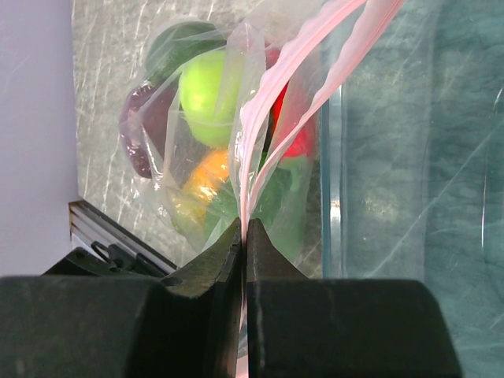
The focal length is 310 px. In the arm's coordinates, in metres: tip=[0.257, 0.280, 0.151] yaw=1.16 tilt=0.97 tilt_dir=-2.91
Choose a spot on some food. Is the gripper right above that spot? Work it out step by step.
Food: at (210, 124)
Spot straight below the gripper: (365, 190)
Offset right in the image ≈ -0.085 m
Offset up in the image ≈ 0.052 m
Image right, in the arm's axes = (cos(yaw), sin(yaw)) = (cos(1.16), sin(1.16)) = (0.399, 0.917)
Image up, in the arm's axes = (-sin(yaw), cos(yaw)) = (-0.917, 0.399)
Move = offset right * image right + offset up * image up = -0.085 * (0.399, 0.917) + 0.052 * (-0.917, 0.399) = (-0.082, -0.057) m
Goal = tip + move = (0.257, 0.280) + (-0.082, -0.057) = (0.175, 0.223) m
Length of the move = sqrt((-0.082)^2 + (-0.057)^2) = 0.100 m
Lined up (within 0.02 m)? 0.100 >= 0.02, so no
